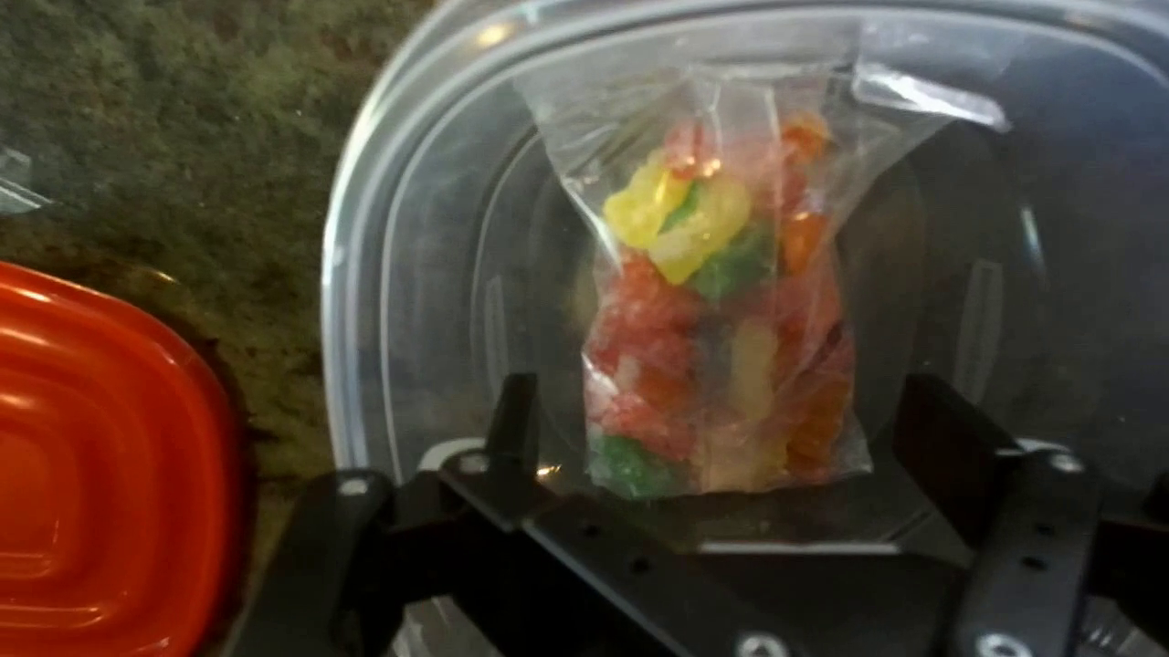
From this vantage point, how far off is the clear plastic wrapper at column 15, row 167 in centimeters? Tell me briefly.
Looks like 18.6 cm.
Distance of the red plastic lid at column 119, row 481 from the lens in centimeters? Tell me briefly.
Looks like 21.1 cm.
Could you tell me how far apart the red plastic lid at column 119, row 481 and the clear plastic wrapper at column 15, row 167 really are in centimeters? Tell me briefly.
Straight line: 9.7 cm.
